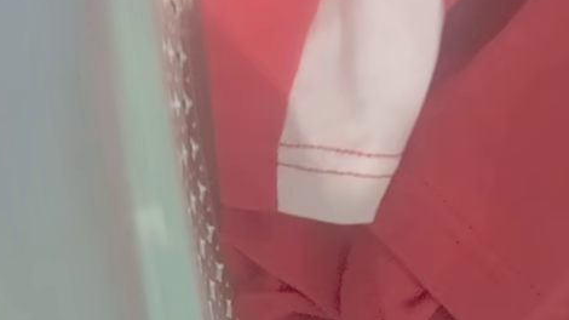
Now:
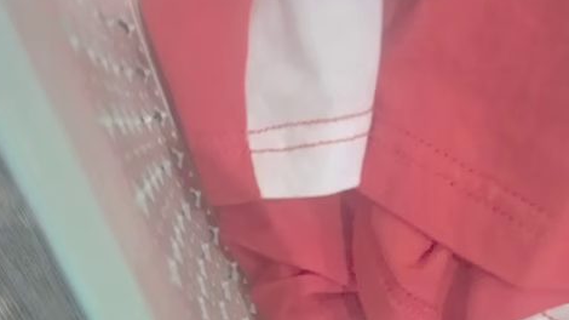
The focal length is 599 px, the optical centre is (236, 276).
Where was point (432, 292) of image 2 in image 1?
moved
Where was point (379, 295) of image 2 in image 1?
moved
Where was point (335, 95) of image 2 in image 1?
moved
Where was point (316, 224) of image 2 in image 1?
moved
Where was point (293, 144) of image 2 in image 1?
moved
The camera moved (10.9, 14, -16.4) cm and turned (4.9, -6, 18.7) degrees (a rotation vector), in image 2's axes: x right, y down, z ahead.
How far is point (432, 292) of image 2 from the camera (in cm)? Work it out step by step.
Same point in image 1: it moved, so can't triangulate
Depth by eye ≈ 14.1 cm
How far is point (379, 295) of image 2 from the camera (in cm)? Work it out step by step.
Same point in image 1: it moved, so can't triangulate
Depth by eye ≈ 14.5 cm
